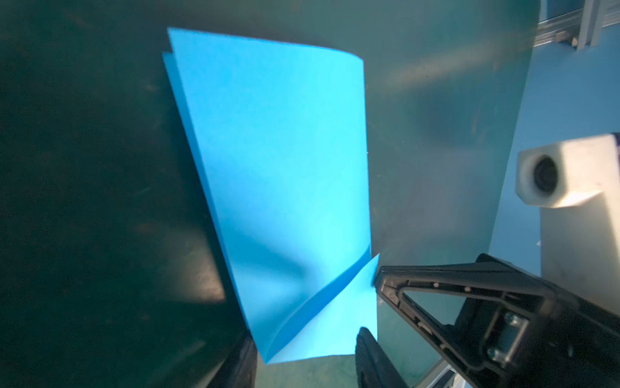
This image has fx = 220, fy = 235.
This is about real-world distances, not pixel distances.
Q1. how far away is the spot at pixel (261, 335) from the spot at pixel (485, 153)
Use a full sentence.
A1. The Euclidean distance from the spot at pixel (485, 153) to the spot at pixel (261, 335) measures 41.7 cm.

Q2. Based on this photo, what's the distance between the spot at pixel (106, 370) and the spot at pixel (212, 113)? Use a full sentence.
A2. The distance of the spot at pixel (106, 370) from the spot at pixel (212, 113) is about 8.2 cm.

Q3. How far off is the spot at pixel (212, 113) from whoever took this picture? Use a full sentence.
A3. The distance between the lens and the spot at pixel (212, 113) is 7.1 cm.

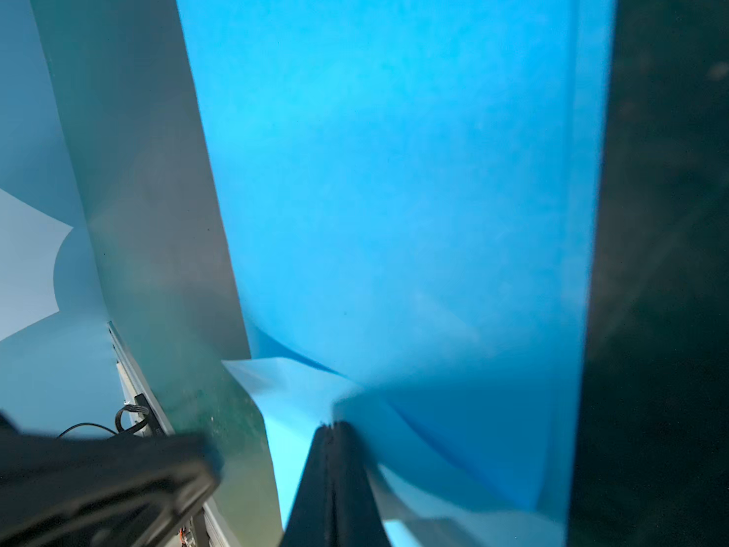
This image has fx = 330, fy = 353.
Q4. how far away is the spot at pixel (253, 15) from the spot at pixel (240, 489)
Use a full sentence.
A4. The Euclidean distance from the spot at pixel (240, 489) to the spot at pixel (253, 15) measures 21.1 cm.

Q5. Based on this photo, what's the distance between the spot at pixel (268, 202) and the spot at pixel (254, 321)? Use a full sentence.
A5. The distance of the spot at pixel (268, 202) from the spot at pixel (254, 321) is about 4.7 cm.

Q6. How far off is the spot at pixel (240, 489) from whoever took this picture? Use a full sentence.
A6. The distance between the lens and the spot at pixel (240, 489) is 18.8 cm.

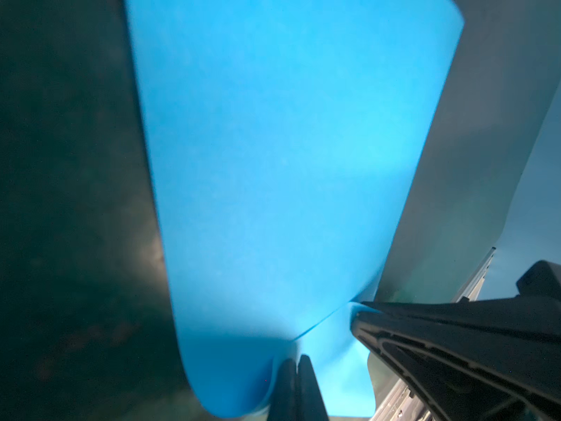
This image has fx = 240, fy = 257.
Q7. how far away is the spot at pixel (263, 392) from the spot at pixel (547, 338)
Use a full sentence.
A7. The Euclidean distance from the spot at pixel (547, 338) to the spot at pixel (263, 392) measures 11.7 cm.

Q8. Based on this photo, what's the distance between the spot at pixel (417, 267) and the spot at pixel (445, 119)? Use a full sentence.
A8. The distance of the spot at pixel (417, 267) from the spot at pixel (445, 119) is about 9.7 cm.

Q9. How far off is the spot at pixel (486, 125) from whoever took this picture? Use a full sentence.
A9. The distance between the lens and the spot at pixel (486, 125) is 16.8 cm.

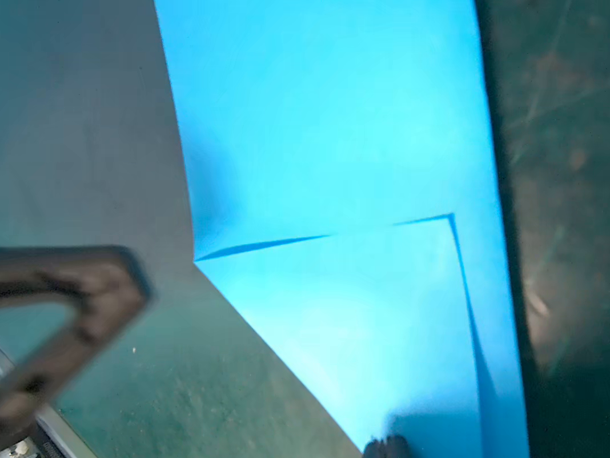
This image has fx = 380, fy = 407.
Q10. how far away is the spot at pixel (574, 298) from the spot at pixel (180, 373)
Use a full sentence.
A10. The Euclidean distance from the spot at pixel (180, 373) to the spot at pixel (574, 298) measures 15.2 cm.

Q11. Based on this photo, what's the distance between the spot at pixel (285, 421) and the spot at pixel (184, 415)? Use a full sentence.
A11. The distance of the spot at pixel (285, 421) from the spot at pixel (184, 415) is about 6.8 cm.

Q12. How far off is the spot at pixel (180, 373) from whoever took this picture? Use a full sentence.
A12. The distance between the lens and the spot at pixel (180, 373) is 16.9 cm.

